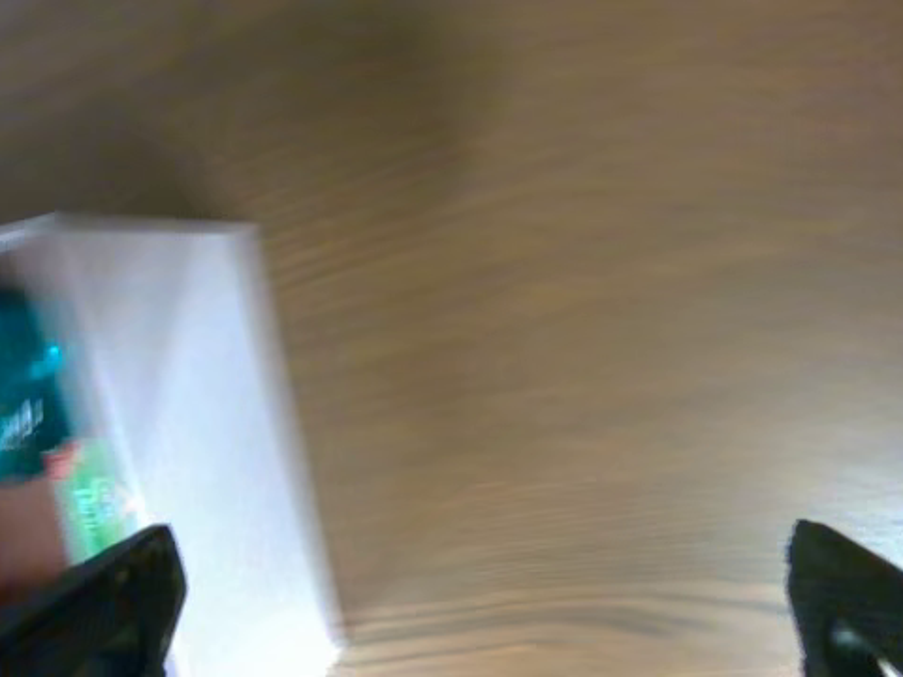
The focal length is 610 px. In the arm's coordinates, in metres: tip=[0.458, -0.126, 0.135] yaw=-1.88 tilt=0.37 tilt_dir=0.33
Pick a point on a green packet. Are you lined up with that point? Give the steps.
Green packet: at (89, 523)
Where the gripper would land: (556, 379)
Gap right in the picture ≈ -0.201 m
Gap up in the picture ≈ -0.071 m
Picture right, in the arm's axes = (cos(yaw), sin(yaw)) = (cos(-1.88), sin(-1.88)) = (-0.304, -0.953)
Picture up, in the arm's axes = (-sin(yaw), cos(yaw)) = (0.953, -0.304)
Move = gap right × picture right + gap up × picture up = -0.201 × (-0.304, -0.953) + (-0.071) × (0.953, -0.304) = (-0.007, 0.213) m
New position = tip + move = (0.458, -0.126) + (-0.007, 0.213) = (0.451, 0.087) m
Distance to move = √((-0.007)² + 0.213²) = 0.213 m
Lined up (within 0.02 m)? 0.213 ≥ 0.02, so no
